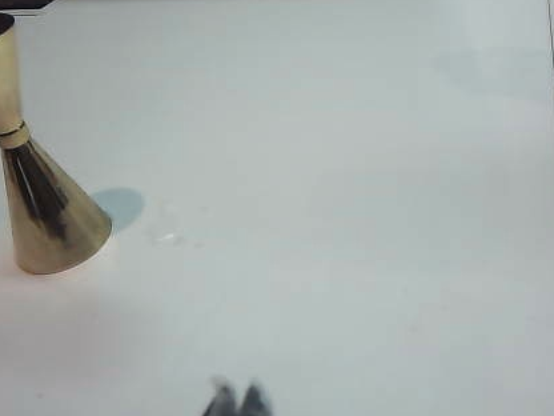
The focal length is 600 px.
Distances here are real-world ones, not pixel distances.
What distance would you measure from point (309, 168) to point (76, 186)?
0.13 metres

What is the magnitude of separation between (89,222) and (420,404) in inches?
7.60

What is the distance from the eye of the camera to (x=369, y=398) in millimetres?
236

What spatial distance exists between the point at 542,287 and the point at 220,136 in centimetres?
22.0

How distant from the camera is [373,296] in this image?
0.894ft

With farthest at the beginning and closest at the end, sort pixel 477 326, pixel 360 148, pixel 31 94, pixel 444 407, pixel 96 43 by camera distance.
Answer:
pixel 96 43, pixel 31 94, pixel 360 148, pixel 477 326, pixel 444 407

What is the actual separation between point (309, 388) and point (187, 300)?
3.06 inches

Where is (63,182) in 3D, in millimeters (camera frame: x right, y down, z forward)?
(-110, -14, 317)

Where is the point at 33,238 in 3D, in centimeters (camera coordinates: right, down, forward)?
(-12.4, 1.5, 31.7)

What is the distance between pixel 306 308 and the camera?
10.81 inches

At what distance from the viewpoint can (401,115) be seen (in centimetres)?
38.1

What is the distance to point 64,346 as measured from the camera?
0.930 feet

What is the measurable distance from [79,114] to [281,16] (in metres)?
0.20

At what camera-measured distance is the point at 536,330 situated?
245mm

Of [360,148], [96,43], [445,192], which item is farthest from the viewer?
[96,43]

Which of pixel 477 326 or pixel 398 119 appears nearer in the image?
pixel 477 326

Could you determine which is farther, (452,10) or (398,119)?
(452,10)

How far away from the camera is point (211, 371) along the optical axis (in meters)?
0.26

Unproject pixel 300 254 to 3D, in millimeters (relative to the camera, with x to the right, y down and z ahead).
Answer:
(12, 23, 301)

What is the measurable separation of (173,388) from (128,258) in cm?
8.9

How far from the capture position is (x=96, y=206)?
1.111ft

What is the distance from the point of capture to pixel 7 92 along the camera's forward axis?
0.28 m

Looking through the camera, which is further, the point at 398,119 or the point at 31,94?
the point at 31,94
